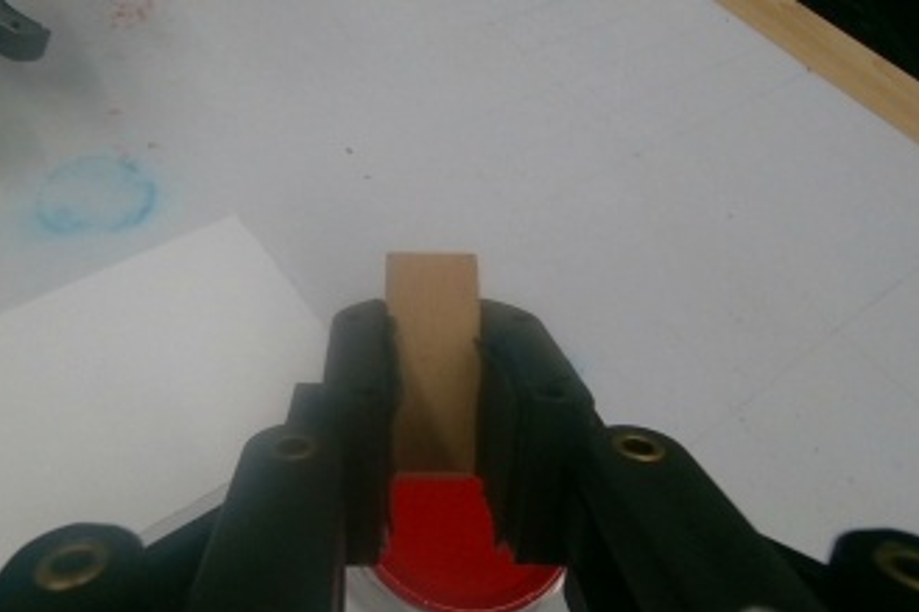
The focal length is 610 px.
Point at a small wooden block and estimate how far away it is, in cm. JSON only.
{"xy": [434, 306], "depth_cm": 10.2}
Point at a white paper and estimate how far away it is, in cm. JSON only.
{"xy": [76, 412], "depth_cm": 20.7}
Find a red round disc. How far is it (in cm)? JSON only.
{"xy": [453, 574], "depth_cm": 18.0}
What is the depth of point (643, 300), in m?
0.257
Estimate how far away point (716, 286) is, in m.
0.265
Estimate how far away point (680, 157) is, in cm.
30.5
